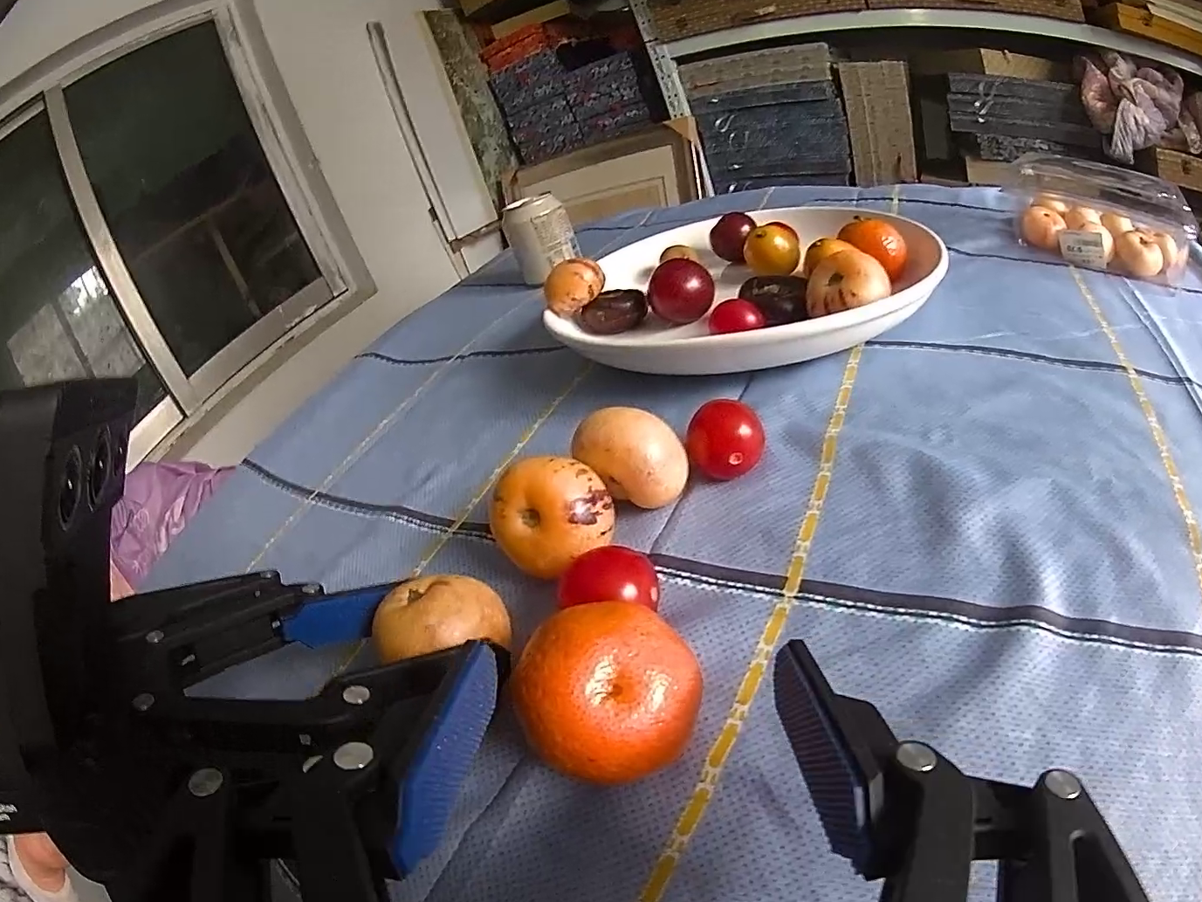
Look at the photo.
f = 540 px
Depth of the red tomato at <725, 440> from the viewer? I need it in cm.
It's about 19.6cm away.
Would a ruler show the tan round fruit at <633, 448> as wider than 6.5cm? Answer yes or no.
No
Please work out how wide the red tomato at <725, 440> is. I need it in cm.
Best guess: 3.0cm.
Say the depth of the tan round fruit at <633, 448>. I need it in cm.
It's roughly 18.9cm from the lens.
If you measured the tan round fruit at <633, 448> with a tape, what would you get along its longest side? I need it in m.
About 0.045m.
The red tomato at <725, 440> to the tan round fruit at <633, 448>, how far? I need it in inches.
That's roughly 1.4in.
